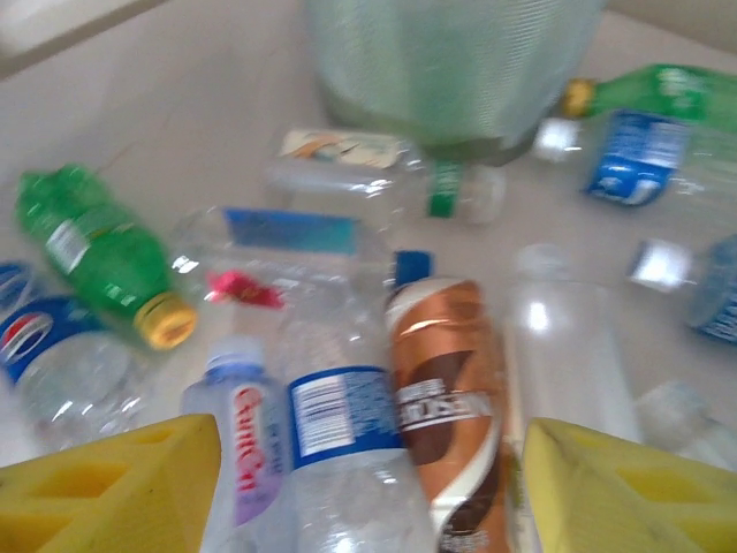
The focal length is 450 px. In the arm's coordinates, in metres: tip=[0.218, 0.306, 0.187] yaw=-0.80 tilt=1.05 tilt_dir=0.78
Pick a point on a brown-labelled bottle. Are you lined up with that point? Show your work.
Brown-labelled bottle: pixel (445, 402)
Spot straight below the gripper: (377, 508)
Gap right in the image ≈ 0.032 m
Gap up in the image ≈ 0.044 m
Image right, in the arm's axes = (cos(yaw), sin(yaw)) = (cos(-0.80), sin(-0.80)) = (0.697, -0.717)
Image up, in the arm's axes = (-sin(yaw), cos(yaw)) = (0.717, 0.697)
Move = gap right · image right + gap up · image up = 0.032 · (0.697, -0.717) + 0.044 · (0.717, 0.697) = (0.054, 0.008) m
Goal = tip + move = (0.218, 0.306) + (0.054, 0.008) = (0.272, 0.314) m
Length of the move = √(0.054² + 0.008²) = 0.055 m
Lined up (within 0.02 m)? 0.055 ≥ 0.02, so no
